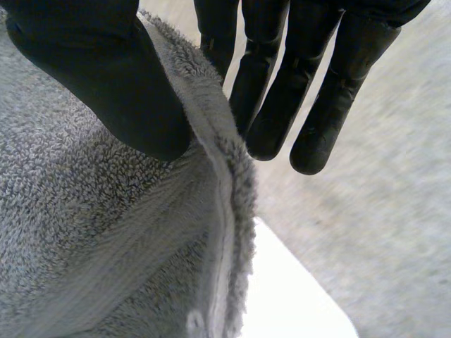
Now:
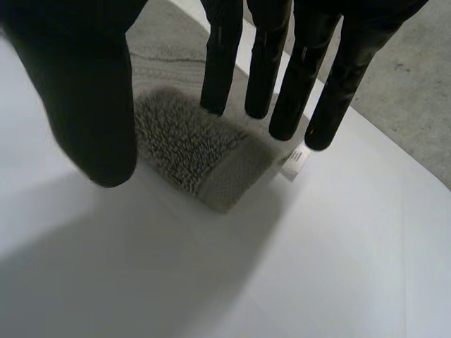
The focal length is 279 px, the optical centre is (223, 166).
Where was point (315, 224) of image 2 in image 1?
out of view
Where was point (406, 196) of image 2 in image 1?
out of view
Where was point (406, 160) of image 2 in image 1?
[322, 303]
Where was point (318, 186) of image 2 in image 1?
out of view
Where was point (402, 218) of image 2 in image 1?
out of view
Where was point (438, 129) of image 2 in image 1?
[348, 278]
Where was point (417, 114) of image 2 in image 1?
[332, 263]
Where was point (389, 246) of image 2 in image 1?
out of view
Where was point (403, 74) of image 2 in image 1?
[322, 229]
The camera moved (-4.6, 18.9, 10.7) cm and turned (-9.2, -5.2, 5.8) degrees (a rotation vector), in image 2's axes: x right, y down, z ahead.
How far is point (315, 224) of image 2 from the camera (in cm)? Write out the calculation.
Match in image 1: out of view, so can't triangulate
Depth ≈ 26.5 cm
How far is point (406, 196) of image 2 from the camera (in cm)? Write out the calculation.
Match in image 1: out of view, so can't triangulate
Depth ≈ 39.5 cm
